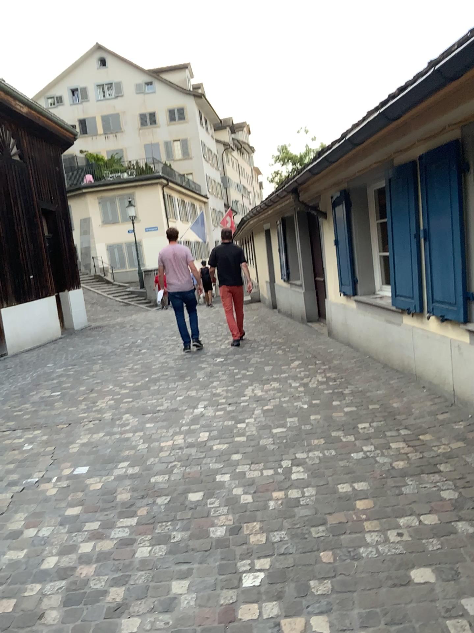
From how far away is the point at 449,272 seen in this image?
3.86 meters

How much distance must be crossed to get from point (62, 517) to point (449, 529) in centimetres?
205

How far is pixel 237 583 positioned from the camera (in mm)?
2240

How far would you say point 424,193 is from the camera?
4070 millimetres

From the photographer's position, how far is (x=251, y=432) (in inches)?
155

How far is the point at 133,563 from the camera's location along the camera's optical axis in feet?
8.08

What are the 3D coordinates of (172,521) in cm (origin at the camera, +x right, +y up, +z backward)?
(-34, -109, -279)

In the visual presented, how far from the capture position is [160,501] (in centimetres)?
302

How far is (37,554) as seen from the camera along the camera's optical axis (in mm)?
2643

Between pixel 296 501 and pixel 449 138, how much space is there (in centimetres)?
253

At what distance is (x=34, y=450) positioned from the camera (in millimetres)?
4105

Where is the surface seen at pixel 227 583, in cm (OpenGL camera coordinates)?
(-5, -114, -225)

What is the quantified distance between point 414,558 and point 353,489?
658mm

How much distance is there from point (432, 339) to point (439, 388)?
413 mm

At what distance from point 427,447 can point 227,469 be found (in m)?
1.26

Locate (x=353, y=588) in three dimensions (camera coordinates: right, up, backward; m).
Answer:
(0.46, -1.10, -2.12)

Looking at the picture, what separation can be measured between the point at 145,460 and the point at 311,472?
1.19 m

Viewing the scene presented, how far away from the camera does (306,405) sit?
14.5 ft
